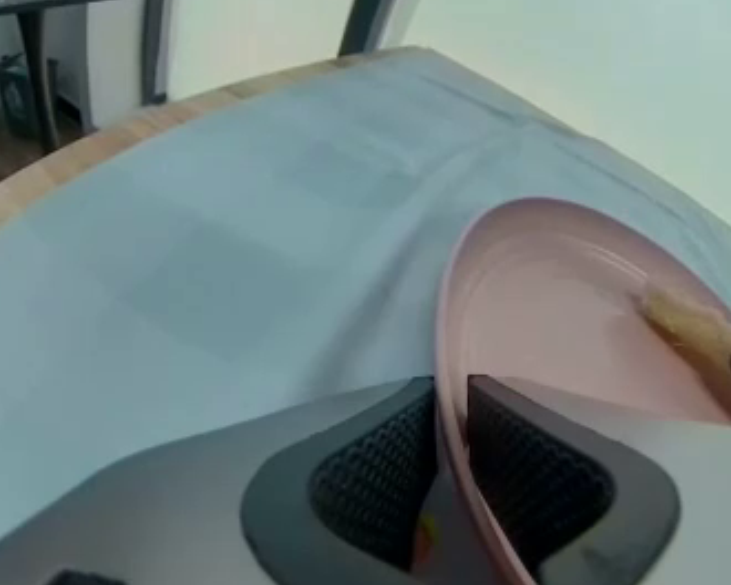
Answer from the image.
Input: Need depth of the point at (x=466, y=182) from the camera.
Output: 22.5 cm, roughly.
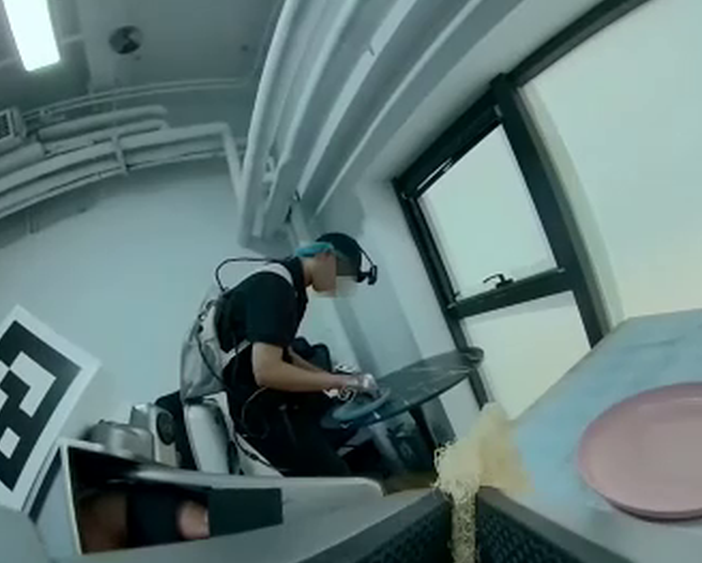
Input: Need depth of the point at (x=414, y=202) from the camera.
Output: 189.9 cm, roughly.
